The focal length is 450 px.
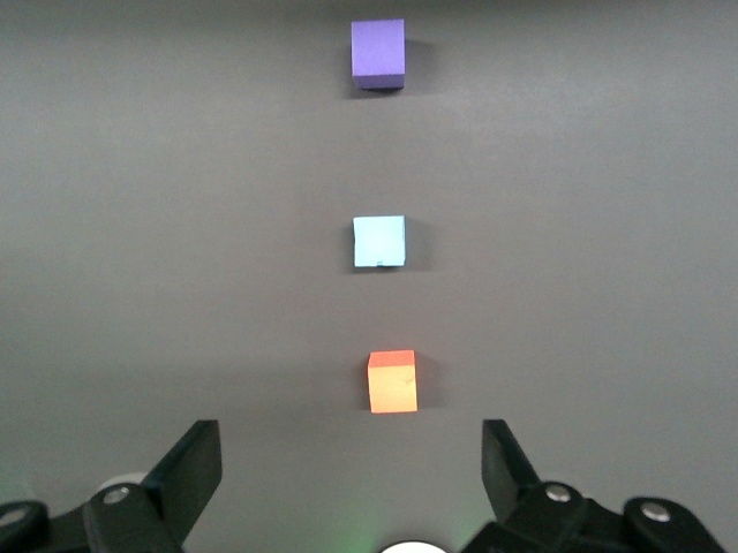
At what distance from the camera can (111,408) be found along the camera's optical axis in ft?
2.199

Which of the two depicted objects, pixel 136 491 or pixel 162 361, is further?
pixel 162 361

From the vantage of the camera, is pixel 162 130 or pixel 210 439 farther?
pixel 162 130

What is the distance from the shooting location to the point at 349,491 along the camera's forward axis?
2.174 ft

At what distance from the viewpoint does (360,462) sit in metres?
0.654

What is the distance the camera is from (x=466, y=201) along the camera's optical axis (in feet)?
1.921

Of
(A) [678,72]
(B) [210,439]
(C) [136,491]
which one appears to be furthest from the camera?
(A) [678,72]

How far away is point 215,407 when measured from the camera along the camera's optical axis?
65.7 cm

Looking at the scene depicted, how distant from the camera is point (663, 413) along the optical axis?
0.610 meters

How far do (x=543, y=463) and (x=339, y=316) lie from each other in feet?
1.181

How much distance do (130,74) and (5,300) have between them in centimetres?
38.2

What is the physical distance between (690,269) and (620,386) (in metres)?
0.180

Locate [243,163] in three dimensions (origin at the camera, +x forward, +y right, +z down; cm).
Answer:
(59.8, -17.2, -15.5)

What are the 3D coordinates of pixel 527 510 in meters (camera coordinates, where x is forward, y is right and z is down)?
(0.101, 0.035, 0.053)

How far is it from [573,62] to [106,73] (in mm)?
609

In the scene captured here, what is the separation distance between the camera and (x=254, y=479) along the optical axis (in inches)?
26.44

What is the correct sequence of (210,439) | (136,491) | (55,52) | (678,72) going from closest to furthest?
(136,491) → (210,439) → (678,72) → (55,52)

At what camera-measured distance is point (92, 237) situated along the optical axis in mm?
630

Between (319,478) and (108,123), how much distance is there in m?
0.586

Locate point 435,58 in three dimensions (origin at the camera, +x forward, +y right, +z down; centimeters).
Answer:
(56.1, 8.0, -27.8)

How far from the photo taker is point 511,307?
60.2 centimetres

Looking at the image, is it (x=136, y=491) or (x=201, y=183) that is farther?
(x=201, y=183)

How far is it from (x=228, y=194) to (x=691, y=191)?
603mm
